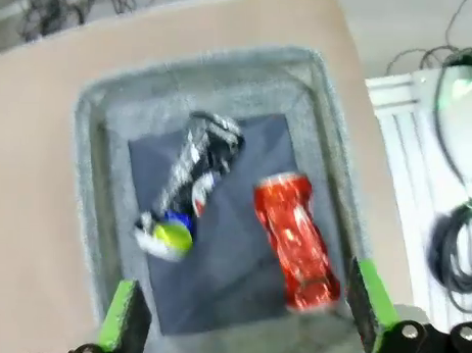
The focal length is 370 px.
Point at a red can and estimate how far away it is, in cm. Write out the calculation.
Pixel: (296, 248)
Edges: (276, 176), (314, 308)
Size in pixels = sqrt((314 - 276)^2 + (308 - 176)^2) = 137 px
True size: about 11.8 cm
Depth = focal length * true size / size in pixels = 370 * 11.8 / 137 = 31.9 cm
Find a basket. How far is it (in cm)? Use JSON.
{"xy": [97, 187], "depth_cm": 30.8}
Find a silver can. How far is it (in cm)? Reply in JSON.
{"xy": [194, 171], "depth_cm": 31.6}
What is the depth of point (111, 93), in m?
0.322
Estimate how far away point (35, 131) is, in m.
0.384
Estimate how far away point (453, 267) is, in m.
0.466
